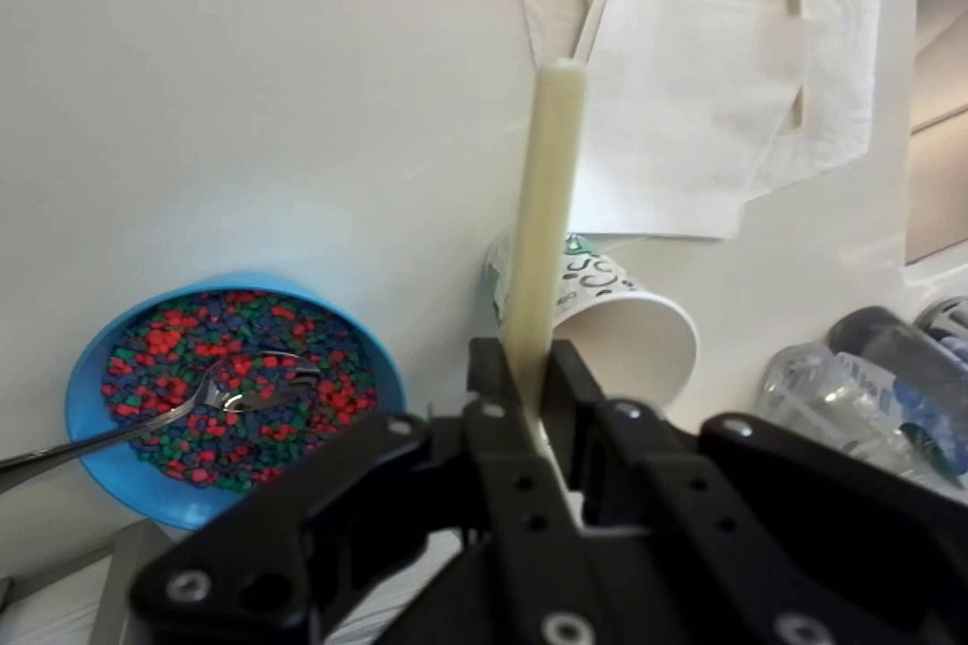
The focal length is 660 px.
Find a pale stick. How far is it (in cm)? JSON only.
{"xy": [550, 197], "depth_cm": 14.3}
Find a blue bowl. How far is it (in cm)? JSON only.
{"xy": [178, 505], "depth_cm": 39.3}
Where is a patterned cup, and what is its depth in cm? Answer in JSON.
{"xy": [619, 331], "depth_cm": 35.9}
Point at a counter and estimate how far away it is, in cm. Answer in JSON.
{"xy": [0, 179], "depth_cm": 32.7}
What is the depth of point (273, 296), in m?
0.338
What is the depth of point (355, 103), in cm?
33.1
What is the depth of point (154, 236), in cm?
35.5
